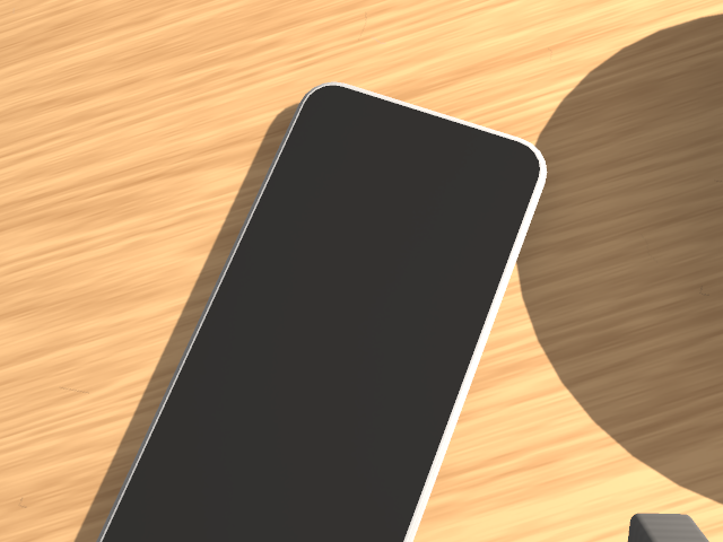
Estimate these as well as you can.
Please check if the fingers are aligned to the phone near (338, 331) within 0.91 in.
yes
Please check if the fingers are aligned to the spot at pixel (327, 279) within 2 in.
yes
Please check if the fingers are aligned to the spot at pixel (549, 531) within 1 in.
no
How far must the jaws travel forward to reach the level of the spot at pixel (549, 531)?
about 5.2 cm
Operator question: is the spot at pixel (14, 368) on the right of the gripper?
no
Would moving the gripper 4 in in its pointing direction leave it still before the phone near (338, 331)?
no
